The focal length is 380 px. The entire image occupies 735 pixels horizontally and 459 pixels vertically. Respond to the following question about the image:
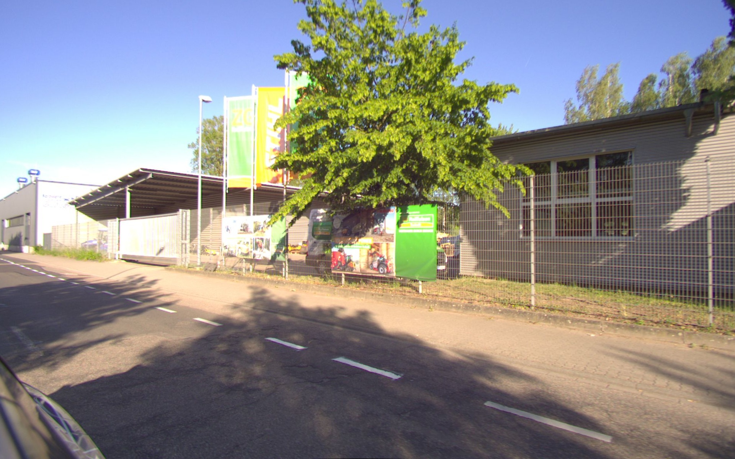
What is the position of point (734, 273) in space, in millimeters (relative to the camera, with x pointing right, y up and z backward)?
(8361, -988, -8575)

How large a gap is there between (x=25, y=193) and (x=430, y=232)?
5218 cm

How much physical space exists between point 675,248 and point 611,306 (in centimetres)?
327

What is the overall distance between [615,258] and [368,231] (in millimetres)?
6589

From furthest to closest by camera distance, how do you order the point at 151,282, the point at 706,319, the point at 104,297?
the point at 151,282, the point at 104,297, the point at 706,319

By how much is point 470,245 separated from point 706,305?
610 centimetres

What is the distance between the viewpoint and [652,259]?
956 cm

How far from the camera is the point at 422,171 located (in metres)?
8.59

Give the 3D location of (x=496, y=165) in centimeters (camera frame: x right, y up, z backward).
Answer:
(287, 131, -816)

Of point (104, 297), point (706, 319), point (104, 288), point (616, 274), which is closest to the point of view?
point (706, 319)

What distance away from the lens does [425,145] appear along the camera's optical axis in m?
7.25

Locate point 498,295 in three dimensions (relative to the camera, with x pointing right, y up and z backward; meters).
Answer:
(3.29, -1.56, -9.16)

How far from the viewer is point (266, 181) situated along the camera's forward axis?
46.5 ft

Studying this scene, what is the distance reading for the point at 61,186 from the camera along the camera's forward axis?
4021 cm

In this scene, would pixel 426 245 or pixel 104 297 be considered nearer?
pixel 426 245

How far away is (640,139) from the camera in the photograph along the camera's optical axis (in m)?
9.74

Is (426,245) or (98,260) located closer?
(426,245)

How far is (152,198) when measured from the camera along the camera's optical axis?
35.1 metres

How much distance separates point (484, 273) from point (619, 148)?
504cm

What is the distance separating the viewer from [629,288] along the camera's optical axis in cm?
983

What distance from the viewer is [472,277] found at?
1269cm

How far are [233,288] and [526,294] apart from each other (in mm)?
8763

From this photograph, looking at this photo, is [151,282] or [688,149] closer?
[688,149]
